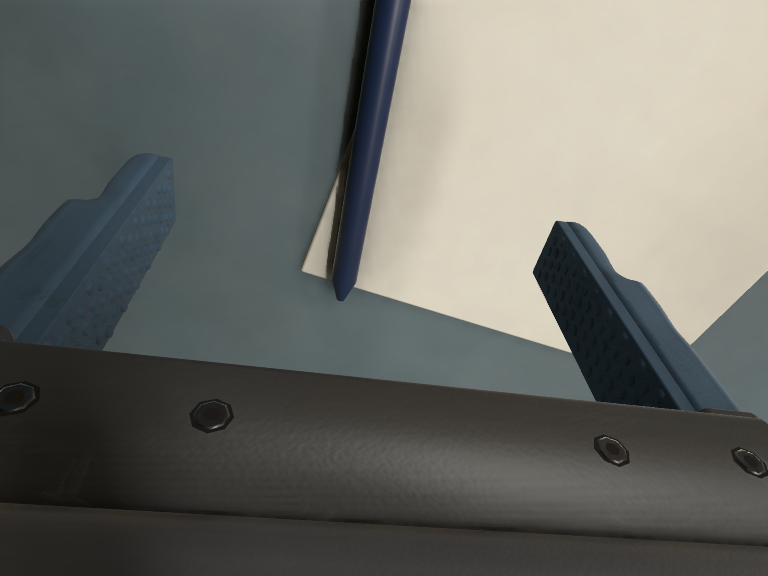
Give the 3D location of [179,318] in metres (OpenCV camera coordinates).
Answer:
(-0.106, 0.016, 0.263)

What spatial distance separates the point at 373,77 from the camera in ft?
0.597

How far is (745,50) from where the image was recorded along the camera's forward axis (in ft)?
0.632

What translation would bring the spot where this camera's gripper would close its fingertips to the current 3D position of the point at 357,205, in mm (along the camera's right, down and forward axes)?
(-7, -14, 60)

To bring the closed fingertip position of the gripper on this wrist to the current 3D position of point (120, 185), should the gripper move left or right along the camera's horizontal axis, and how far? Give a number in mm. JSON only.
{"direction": "left", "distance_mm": 57}

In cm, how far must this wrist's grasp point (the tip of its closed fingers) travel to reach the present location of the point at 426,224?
8.5

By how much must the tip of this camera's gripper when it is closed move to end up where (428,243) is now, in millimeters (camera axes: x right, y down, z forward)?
(25, -1, 87)

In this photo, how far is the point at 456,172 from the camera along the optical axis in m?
0.217

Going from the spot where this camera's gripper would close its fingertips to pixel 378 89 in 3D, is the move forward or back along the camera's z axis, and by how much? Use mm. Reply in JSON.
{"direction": "forward", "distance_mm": 33}

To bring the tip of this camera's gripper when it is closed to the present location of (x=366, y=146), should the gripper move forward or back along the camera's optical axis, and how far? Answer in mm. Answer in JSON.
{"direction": "forward", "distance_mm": 45}

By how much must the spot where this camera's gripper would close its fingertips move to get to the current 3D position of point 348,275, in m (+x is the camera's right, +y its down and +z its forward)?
(-0.012, 0.015, 0.082)

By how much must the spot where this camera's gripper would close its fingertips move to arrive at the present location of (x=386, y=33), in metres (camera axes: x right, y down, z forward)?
(0.005, -0.066, 0.022)

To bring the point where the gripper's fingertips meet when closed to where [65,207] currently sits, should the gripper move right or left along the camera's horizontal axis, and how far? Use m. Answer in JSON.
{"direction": "left", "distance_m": 0.063}

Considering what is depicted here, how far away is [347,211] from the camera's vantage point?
8.45 inches

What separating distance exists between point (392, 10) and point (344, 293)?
12.1 centimetres

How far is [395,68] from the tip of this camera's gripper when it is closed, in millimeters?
66

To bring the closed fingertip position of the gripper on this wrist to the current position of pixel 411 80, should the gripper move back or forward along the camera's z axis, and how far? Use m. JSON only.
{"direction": "forward", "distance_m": 0.043}

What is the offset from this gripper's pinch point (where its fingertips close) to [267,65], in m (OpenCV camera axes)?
(-0.040, -0.063, 0.040)

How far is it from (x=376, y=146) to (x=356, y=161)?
0.033 ft
